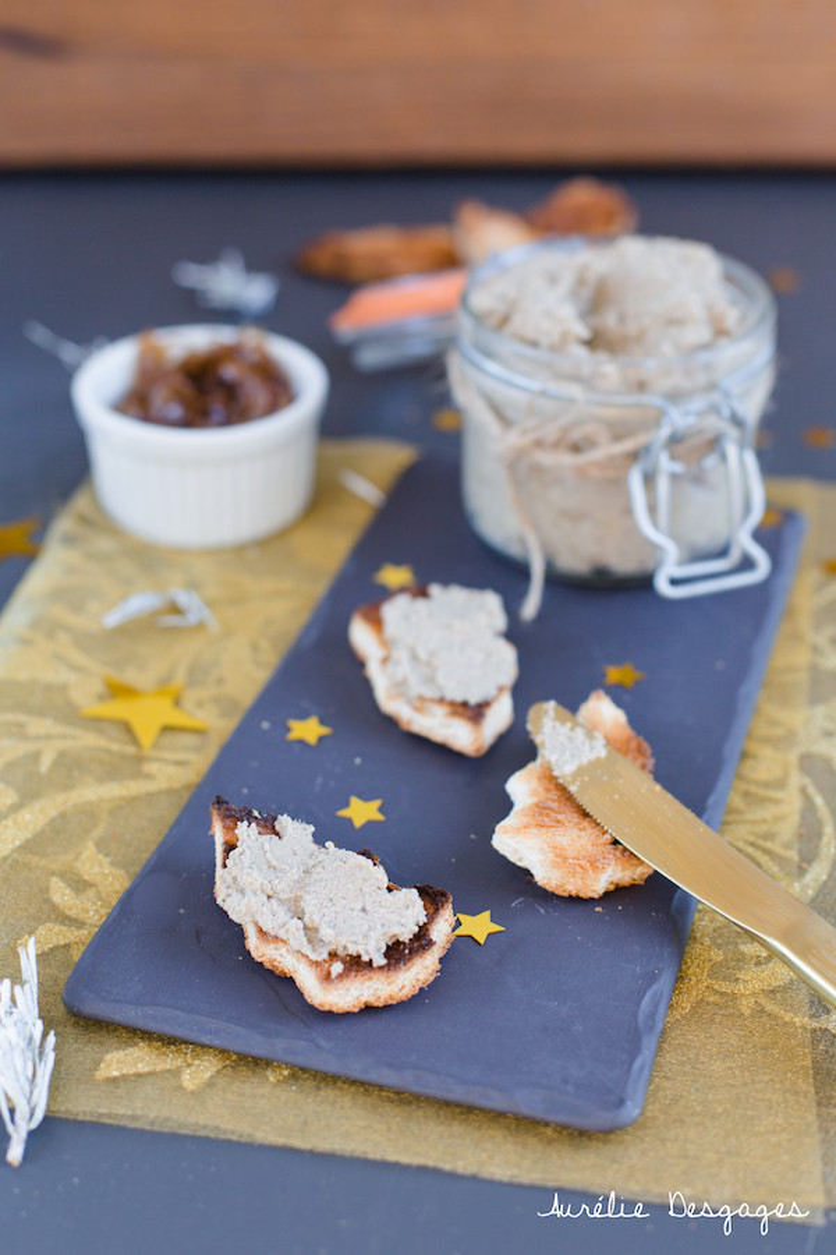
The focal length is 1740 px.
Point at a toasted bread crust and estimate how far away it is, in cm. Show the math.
Pixel: (353, 971)
Opposite edges: (216, 859), (422, 987)
Span in pixels = sqrt((422 - 216)^2 + (987 - 859)^2) = 243 px
Actual span ≈ 5.5 cm
Distance from the camera = focal length * actual span / span in pixels = 1740 * 5.5 / 243 = 39.4 cm
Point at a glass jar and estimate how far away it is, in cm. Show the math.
Pixel: (616, 449)
Opposite edges: (463, 416), (761, 480)
Span in pixels = sqrt((761 - 463)^2 + (480 - 416)^2) = 305 px
Actual span ≈ 8.6 cm
Distance from the camera = focal length * actual span / span in pixels = 1740 * 8.6 / 305 = 49.1 cm
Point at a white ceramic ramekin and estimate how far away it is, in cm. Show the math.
Pixel: (199, 459)
Opposite edges: (85, 437), (314, 462)
Span in pixels = sqrt((314 - 85)^2 + (462 - 437)^2) = 230 px
Actual span ≈ 7.0 cm
Distance from the camera = focal length * actual span / span in pixels = 1740 * 7.0 / 230 = 53.0 cm
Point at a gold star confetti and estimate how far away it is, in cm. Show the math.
Pixel: (144, 710)
Opposite edges: (88, 706), (206, 725)
Span in pixels = sqrt((206 - 88)^2 + (725 - 706)^2) = 120 px
Actual span ≈ 3.3 cm
Distance from the camera = focal length * actual span / span in pixels = 1740 * 3.3 / 120 = 47.9 cm
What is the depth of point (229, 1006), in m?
0.390
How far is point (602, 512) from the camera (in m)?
0.493
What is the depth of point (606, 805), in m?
0.421
